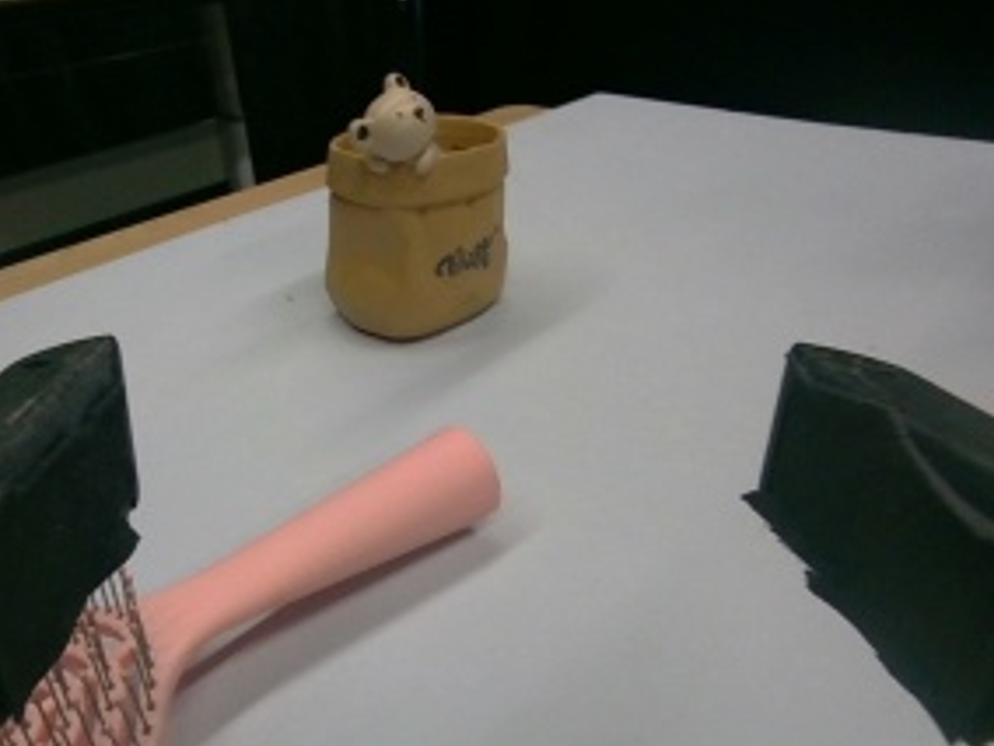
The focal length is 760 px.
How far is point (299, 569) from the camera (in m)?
0.20
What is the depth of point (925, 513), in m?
0.07
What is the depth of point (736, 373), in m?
0.30
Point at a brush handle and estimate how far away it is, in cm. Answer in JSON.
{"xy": [428, 492], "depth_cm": 21.6}
